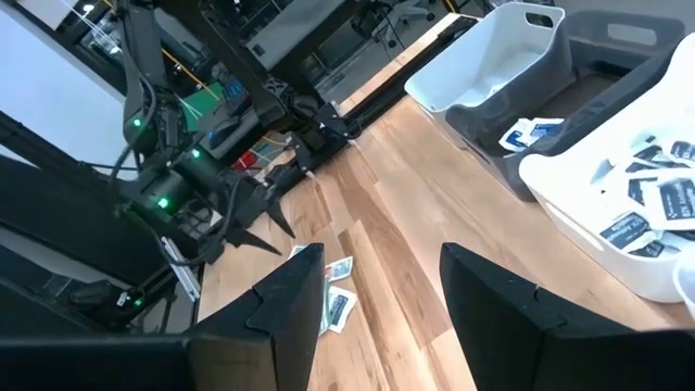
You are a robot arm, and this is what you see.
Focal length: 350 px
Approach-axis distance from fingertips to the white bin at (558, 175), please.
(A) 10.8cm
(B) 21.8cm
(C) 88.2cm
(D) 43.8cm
B
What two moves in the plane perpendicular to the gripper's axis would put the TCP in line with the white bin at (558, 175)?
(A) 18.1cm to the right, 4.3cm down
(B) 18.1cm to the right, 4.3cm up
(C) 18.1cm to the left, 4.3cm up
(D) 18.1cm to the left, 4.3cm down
A
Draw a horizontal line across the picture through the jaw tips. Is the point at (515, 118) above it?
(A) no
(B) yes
B
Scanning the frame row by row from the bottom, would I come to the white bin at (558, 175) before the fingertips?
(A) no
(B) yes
A
